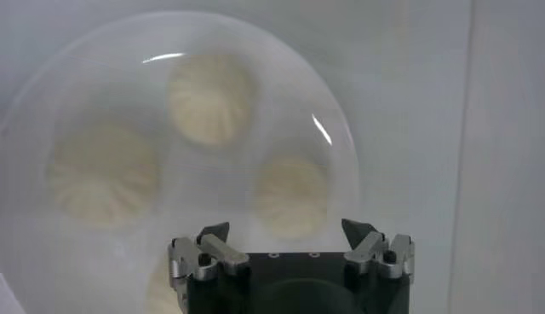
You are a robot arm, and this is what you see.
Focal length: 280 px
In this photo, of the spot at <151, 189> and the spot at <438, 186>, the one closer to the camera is the spot at <151, 189>.
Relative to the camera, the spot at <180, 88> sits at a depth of 25.7 centimeters.
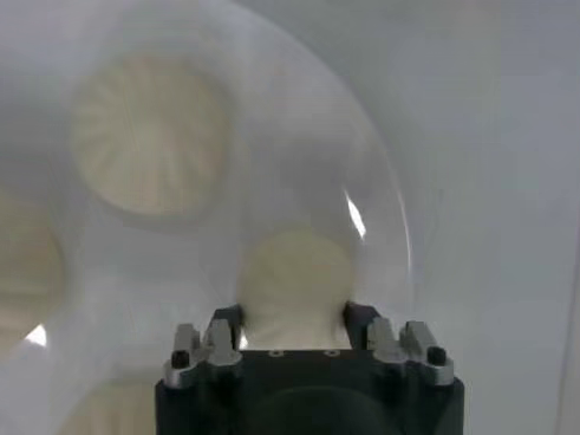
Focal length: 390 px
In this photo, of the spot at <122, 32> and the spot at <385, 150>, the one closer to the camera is the spot at <122, 32>.
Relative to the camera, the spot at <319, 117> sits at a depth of 23.3 centimeters.
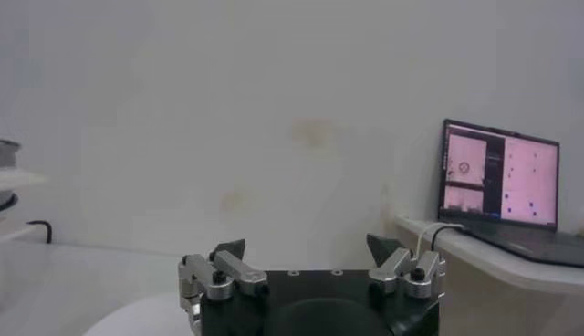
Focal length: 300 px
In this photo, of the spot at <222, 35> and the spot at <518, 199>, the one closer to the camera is the spot at <222, 35>.
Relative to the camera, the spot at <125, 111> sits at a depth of 63.3 centimeters.
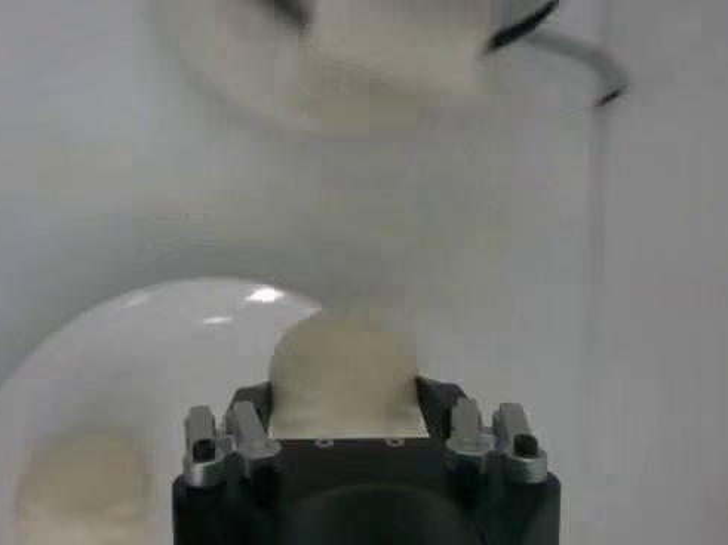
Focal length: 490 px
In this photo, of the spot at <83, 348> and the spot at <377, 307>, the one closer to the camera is the spot at <83, 348>.
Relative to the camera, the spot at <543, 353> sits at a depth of 45.9 centimeters.
